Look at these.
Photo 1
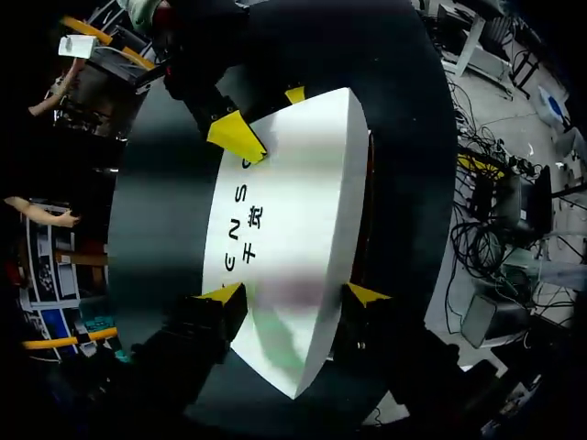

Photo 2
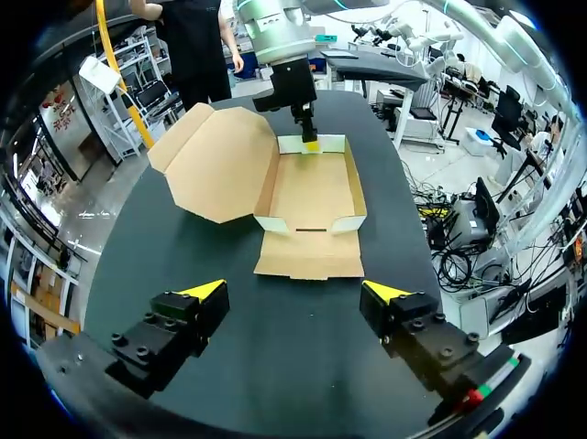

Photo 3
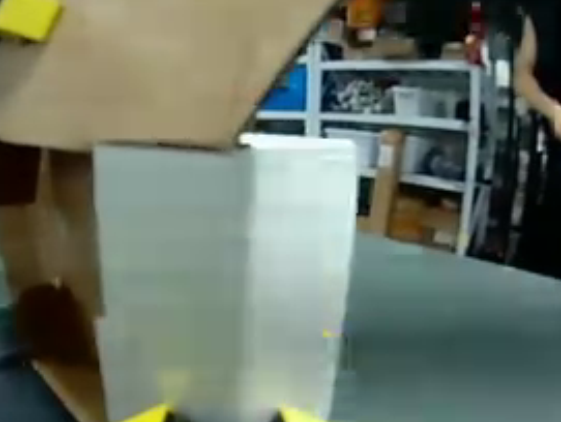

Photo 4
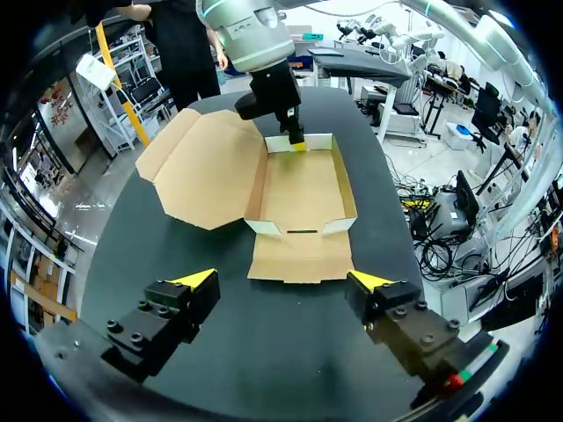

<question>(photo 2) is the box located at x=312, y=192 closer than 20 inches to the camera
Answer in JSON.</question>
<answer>{"estimate": true}</answer>
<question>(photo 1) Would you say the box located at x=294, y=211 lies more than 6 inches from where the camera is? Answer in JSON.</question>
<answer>{"estimate": false}</answer>
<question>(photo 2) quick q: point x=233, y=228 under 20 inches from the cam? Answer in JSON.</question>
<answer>{"estimate": true}</answer>
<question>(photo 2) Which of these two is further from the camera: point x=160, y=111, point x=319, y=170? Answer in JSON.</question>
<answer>{"estimate": "point x=160, y=111"}</answer>
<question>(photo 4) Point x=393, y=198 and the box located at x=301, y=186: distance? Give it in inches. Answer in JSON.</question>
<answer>{"estimate_in": 6.7}</answer>
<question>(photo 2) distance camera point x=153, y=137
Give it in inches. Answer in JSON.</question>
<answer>{"estimate_in": 81.3}</answer>
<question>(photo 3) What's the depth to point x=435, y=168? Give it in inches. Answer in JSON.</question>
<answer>{"estimate_in": 103.5}</answer>
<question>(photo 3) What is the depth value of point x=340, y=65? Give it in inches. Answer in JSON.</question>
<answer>{"estimate_in": 111.4}</answer>
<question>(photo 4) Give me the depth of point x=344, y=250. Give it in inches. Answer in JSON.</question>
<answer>{"estimate_in": 9.6}</answer>
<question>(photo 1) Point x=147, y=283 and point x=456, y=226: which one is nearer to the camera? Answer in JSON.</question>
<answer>{"estimate": "point x=147, y=283"}</answer>
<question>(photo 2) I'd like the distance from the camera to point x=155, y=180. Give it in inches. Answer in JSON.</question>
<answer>{"estimate_in": 15.9}</answer>
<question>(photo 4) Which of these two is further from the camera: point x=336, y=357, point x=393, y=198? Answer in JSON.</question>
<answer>{"estimate": "point x=393, y=198"}</answer>
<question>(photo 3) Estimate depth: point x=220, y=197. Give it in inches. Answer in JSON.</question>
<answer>{"estimate_in": 3.8}</answer>
